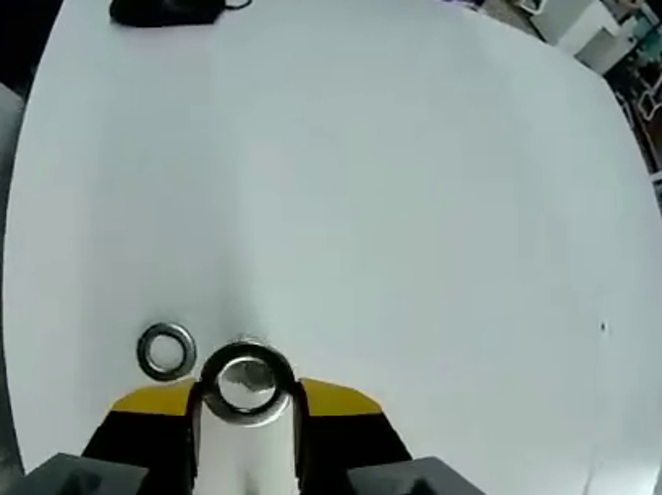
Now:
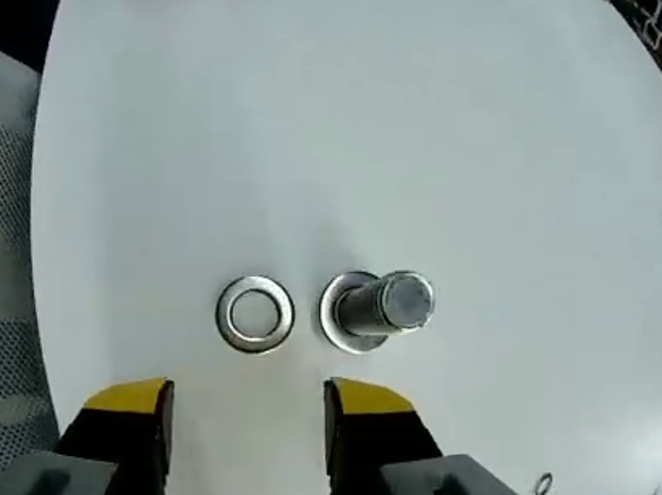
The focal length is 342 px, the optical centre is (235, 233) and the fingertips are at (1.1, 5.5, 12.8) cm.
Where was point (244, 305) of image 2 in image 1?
[160, 344]
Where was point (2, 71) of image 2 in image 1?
out of view
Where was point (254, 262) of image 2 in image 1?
[172, 311]
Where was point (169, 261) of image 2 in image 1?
[107, 298]
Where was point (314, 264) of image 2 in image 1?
[220, 322]
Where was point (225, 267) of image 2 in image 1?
[149, 312]
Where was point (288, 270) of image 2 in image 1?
[197, 324]
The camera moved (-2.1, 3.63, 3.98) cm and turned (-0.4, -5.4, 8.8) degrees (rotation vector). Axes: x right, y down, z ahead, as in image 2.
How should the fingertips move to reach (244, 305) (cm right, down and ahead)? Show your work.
Same point in image 1: (160, 344)
Lens distortion: too large to triangulate
Depth ≈ 16.0 cm
Right of the camera = (x - centre x) · depth / focal length = (244 - 235) · 16.0 / 342 = 0.4 cm
Down from the camera = (y - centre y) · depth / focal length = (305 - 233) · 16.0 / 342 = 3.4 cm
Offset = (right, down, depth) - fingertips = (0.4, 3.4, 16.0) - (1.1, 5.5, 12.8) = (-0.7, -2.1, 3.2) cm
Between the fingers? no
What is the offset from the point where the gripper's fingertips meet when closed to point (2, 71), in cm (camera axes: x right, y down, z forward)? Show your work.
Same point in image 1: out of view, so can't triangulate
Depth ≈ 19.3 cm
Right of the camera ≈ -17.7 cm
Down from the camera ≈ -12.3 cm
Offset = (right, down, depth) - fingertips = (-17.7, -12.3, 19.3) - (1.1, 5.5, 12.8) = (-18.8, -17.8, 6.5) cm
Between the fingers? no
